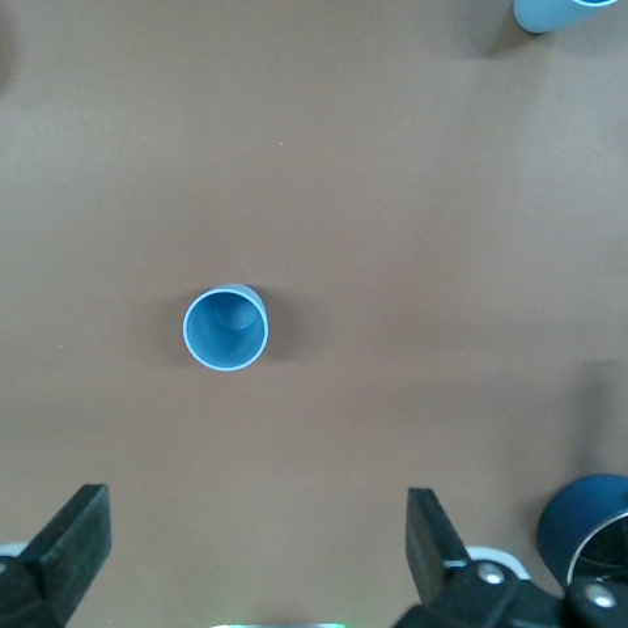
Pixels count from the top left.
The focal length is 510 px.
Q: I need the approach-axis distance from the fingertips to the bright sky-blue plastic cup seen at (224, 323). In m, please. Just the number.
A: 0.407
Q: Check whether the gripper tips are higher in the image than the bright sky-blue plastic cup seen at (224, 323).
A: no
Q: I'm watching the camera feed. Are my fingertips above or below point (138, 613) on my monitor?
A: above
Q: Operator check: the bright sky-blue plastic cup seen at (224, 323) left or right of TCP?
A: left
